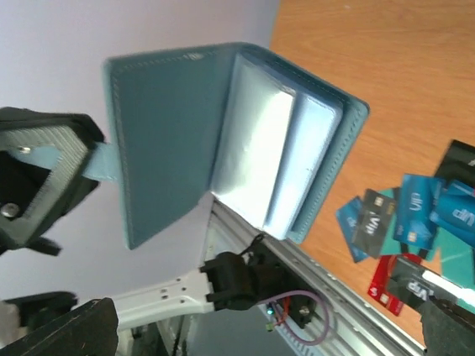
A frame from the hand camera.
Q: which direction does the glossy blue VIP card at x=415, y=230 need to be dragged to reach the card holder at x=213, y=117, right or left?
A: left
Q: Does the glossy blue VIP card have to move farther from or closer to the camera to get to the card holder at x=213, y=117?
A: closer
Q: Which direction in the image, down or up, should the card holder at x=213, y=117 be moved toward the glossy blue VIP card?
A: down
